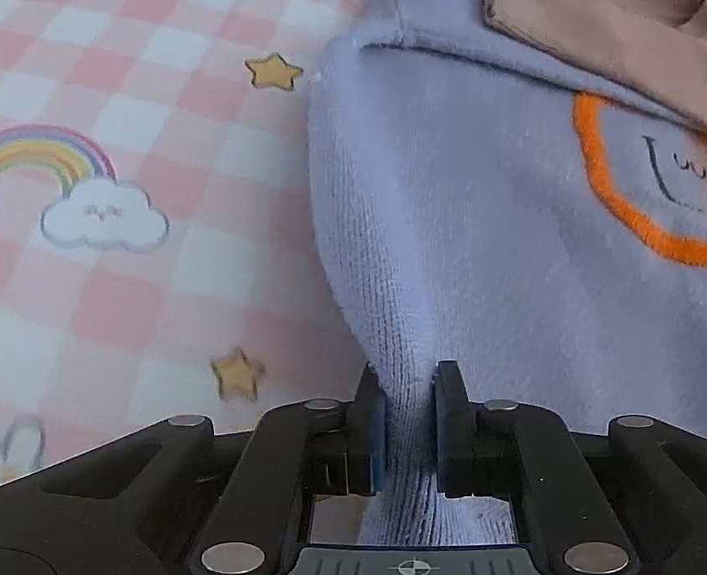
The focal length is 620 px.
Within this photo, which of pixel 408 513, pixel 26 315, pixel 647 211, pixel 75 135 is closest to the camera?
pixel 408 513

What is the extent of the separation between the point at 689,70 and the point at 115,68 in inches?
12.04

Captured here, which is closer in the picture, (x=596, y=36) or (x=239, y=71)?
(x=239, y=71)

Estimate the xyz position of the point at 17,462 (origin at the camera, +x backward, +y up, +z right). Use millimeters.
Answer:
(-153, -51, -96)

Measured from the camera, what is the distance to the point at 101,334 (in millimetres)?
180

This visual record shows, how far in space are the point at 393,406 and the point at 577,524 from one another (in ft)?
0.224

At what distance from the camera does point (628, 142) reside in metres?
0.270

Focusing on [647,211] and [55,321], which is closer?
[55,321]

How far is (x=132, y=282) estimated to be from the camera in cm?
19.3

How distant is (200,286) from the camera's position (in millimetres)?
198

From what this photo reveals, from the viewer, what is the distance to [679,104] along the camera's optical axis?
0.287 metres

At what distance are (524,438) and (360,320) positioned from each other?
62 mm

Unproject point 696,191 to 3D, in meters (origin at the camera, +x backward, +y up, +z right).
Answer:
(-0.263, 0.044, 0.164)

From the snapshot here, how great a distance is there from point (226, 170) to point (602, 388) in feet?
0.501

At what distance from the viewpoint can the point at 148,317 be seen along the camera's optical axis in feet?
0.617

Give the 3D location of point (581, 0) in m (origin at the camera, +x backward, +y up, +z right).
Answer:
(-0.316, 0.166, 0.131)

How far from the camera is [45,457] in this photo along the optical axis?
156mm

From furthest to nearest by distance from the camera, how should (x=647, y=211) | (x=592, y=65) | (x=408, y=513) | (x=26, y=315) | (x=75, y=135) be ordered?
(x=592, y=65)
(x=647, y=211)
(x=75, y=135)
(x=26, y=315)
(x=408, y=513)

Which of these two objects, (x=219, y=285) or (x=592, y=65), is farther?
(x=592, y=65)

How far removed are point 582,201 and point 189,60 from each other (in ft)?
0.586

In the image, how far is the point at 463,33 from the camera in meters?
0.277

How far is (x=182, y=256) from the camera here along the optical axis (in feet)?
0.665

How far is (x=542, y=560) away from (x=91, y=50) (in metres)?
0.266
